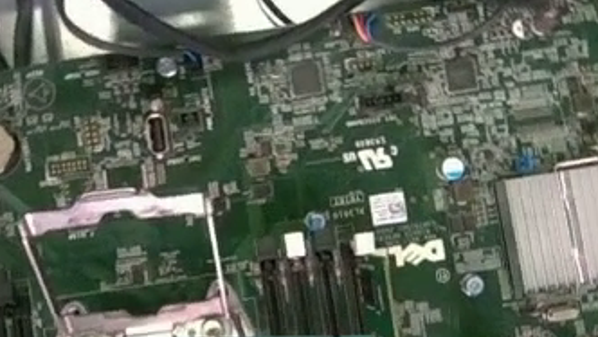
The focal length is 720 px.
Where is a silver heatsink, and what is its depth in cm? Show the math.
Pixel: (568, 220)
Opposite edges: (559, 170), (581, 285)
Span in pixels = sqrt((581 - 559)**2 + (285 - 170)**2) = 117 px
Real span ~ 4.1 cm
Distance = focal length * real span / span in pixels = 720 * 4.1 / 117 = 25.2 cm
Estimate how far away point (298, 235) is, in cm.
25.0
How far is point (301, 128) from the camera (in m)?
0.271
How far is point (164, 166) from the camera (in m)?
0.271
